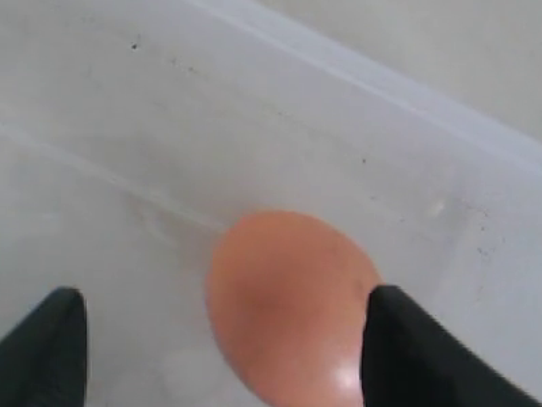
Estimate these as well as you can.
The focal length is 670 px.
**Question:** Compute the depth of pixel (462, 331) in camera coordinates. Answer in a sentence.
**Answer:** I'd say 21.1 centimetres.

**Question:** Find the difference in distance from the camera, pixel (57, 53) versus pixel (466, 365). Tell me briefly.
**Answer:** 9.3 centimetres.

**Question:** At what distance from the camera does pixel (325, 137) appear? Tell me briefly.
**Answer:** About 20.1 centimetres from the camera.

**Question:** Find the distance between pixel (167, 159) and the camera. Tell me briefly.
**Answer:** Close to 19.2 centimetres.

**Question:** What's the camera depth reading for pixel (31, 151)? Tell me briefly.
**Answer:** Roughly 18.4 centimetres from the viewpoint.

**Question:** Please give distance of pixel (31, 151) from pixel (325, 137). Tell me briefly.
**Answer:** Just about 8.6 centimetres.

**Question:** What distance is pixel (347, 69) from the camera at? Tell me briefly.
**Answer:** Maybe 20.3 centimetres.

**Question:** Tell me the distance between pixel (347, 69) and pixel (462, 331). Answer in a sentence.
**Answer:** They're about 8.7 centimetres apart.

